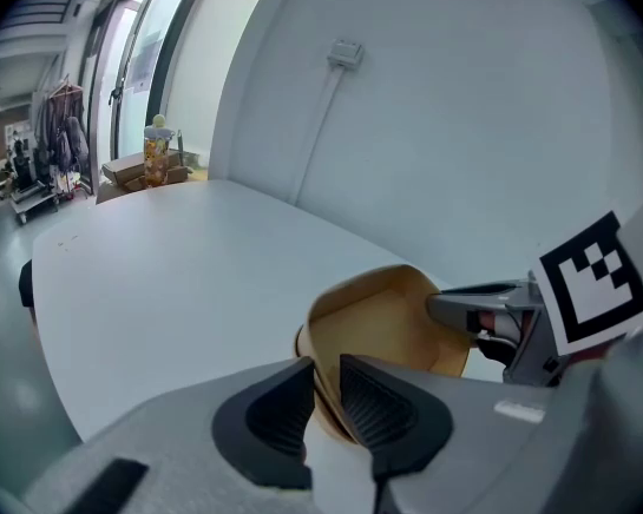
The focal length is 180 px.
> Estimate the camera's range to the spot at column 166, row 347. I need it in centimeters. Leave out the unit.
12.7
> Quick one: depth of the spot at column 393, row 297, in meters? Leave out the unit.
0.184
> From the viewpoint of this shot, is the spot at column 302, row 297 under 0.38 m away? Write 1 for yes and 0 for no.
1
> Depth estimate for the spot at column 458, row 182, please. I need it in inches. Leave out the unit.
17.6
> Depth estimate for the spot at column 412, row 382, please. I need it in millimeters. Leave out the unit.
65
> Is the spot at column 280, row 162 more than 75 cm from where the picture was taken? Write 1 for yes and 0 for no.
0
